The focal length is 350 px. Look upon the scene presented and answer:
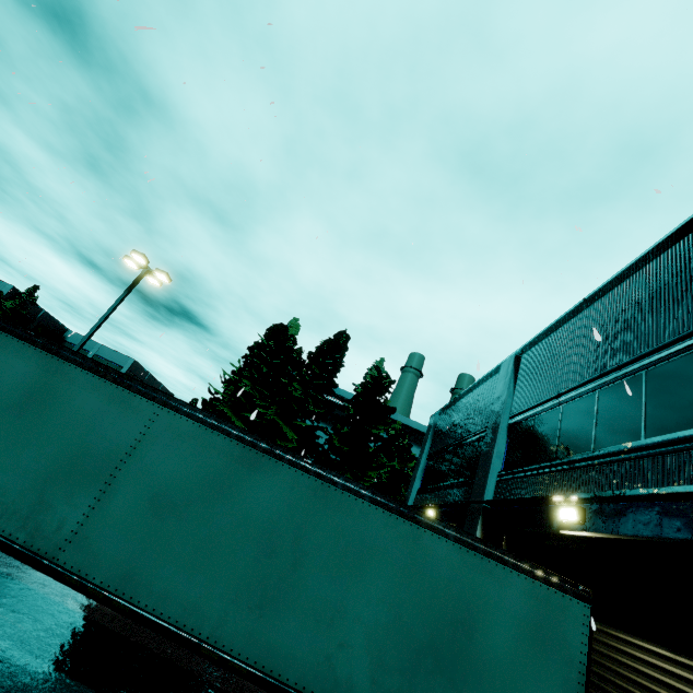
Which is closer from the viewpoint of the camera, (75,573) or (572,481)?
(75,573)

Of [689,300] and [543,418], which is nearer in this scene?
[689,300]

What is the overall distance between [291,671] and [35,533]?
3738 mm

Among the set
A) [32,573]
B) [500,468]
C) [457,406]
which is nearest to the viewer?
[32,573]

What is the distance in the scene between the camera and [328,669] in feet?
14.2

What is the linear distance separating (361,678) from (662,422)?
5869mm

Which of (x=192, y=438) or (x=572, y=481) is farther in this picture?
(x=572, y=481)

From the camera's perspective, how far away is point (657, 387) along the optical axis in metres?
6.07

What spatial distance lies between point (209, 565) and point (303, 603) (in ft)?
4.39

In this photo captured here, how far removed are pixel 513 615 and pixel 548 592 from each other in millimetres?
623

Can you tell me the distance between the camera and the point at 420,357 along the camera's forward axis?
50256 mm

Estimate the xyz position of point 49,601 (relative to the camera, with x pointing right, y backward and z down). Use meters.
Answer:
(-5.19, -6.11, 4.47)

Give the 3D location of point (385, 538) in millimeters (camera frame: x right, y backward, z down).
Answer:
(554, -5003, 2746)

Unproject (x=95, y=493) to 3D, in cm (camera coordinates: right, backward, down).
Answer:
(-349, -485, 205)

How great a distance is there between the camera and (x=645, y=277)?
7365 millimetres

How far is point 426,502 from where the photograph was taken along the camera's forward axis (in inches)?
591

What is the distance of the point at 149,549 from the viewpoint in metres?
4.65

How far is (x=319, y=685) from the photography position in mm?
4245

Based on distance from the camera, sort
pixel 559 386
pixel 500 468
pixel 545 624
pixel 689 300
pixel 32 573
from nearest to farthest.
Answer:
pixel 545 624
pixel 689 300
pixel 32 573
pixel 559 386
pixel 500 468

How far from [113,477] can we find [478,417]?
11.8 meters

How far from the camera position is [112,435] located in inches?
205

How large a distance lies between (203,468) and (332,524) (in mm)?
2048

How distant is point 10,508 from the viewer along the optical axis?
184 inches
